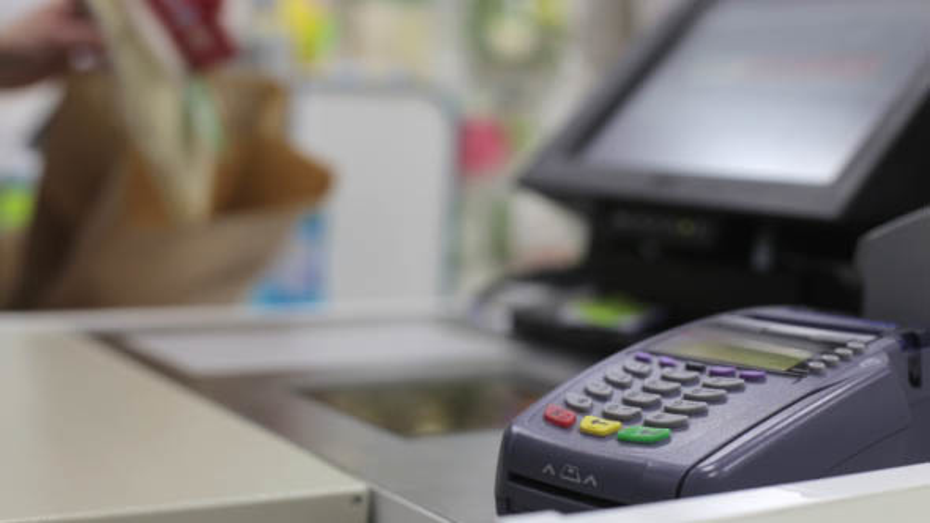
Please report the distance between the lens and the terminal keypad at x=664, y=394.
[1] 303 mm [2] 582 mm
2
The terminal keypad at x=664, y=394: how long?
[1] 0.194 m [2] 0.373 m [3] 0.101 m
3
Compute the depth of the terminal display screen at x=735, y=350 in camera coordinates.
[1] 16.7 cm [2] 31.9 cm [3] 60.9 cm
3
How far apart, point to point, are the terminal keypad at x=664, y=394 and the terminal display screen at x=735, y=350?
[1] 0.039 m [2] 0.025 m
1
